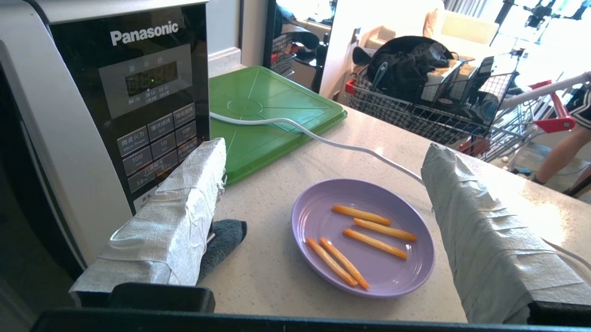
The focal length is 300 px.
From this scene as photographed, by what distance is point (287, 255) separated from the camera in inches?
15.30

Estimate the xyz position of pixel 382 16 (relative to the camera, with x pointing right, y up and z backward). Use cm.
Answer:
(54.1, 94.7, -186.0)

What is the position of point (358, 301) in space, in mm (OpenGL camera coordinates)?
(74, -162, -354)

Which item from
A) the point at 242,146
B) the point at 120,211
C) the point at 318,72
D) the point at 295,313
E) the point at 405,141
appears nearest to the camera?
the point at 120,211

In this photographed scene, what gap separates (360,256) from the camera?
402 mm

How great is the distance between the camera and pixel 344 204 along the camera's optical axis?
0.471 m

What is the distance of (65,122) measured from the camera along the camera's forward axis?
125 millimetres

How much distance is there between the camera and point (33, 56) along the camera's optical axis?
0.351 ft

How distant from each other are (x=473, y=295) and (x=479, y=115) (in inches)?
44.88

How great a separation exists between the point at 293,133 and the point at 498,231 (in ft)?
1.658

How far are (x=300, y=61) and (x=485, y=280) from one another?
5.164ft

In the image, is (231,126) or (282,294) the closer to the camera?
(282,294)

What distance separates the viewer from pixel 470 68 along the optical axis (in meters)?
1.109

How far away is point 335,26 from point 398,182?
43.00 inches

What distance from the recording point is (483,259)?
82 mm

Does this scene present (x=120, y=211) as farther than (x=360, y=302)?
No

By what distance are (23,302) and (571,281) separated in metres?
0.256

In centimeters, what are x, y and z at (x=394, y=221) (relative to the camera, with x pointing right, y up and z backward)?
(15.2, -8.5, -46.1)

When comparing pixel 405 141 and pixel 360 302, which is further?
pixel 405 141

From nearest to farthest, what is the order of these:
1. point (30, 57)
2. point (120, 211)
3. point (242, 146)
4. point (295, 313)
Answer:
point (30, 57) < point (120, 211) < point (295, 313) < point (242, 146)

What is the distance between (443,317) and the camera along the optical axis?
35.2 centimetres

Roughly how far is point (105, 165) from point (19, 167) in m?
0.032

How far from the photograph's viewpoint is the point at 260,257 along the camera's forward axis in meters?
0.380
